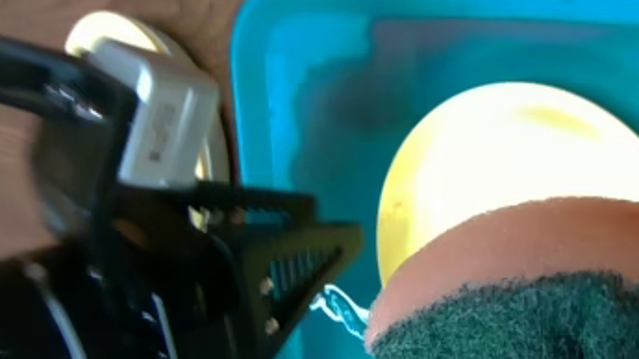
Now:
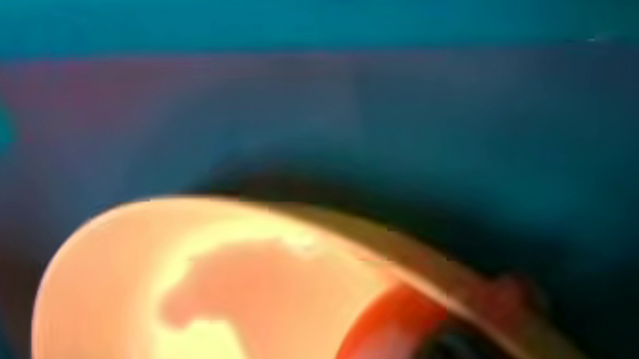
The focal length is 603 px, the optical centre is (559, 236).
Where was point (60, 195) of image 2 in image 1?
[387, 72]
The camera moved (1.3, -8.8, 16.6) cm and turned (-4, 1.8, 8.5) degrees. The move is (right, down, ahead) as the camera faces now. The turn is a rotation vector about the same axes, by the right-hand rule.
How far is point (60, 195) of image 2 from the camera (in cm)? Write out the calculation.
In image 1: (387, 72)
Lens distortion: too large to triangulate
Depth ≈ 16.0 cm
